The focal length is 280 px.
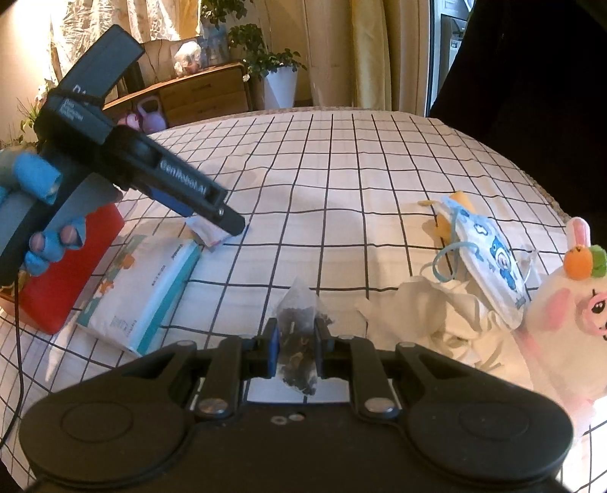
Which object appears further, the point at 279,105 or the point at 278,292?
the point at 279,105

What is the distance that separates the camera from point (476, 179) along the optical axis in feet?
1.025

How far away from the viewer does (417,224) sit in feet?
0.854

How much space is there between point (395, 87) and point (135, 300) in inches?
62.98

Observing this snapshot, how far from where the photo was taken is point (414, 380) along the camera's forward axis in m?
0.068

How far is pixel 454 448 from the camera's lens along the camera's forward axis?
0.127 ft

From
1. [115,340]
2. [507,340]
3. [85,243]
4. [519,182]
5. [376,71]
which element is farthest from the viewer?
[376,71]

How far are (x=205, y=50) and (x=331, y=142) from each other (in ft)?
5.265

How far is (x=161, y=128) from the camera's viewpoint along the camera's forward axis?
1.477 metres

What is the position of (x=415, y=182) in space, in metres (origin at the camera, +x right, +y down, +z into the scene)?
(0.141, -0.093, 0.313)

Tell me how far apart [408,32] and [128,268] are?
157.0 cm

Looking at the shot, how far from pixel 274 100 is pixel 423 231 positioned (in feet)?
5.267

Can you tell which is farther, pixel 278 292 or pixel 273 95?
pixel 273 95

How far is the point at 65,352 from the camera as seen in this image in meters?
0.192

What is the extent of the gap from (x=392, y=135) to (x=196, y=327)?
0.401m

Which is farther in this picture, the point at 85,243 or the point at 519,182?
the point at 519,182

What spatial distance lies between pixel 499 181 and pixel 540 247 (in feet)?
0.429

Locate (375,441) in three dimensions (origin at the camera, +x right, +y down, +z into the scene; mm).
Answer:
(15, 35, 45)

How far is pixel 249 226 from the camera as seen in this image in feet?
0.928

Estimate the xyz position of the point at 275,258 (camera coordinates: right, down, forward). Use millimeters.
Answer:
(-20, -1, 250)

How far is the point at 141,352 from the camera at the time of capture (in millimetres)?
184

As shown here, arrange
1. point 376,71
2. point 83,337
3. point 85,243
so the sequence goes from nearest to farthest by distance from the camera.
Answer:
point 83,337
point 85,243
point 376,71

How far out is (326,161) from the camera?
365 millimetres
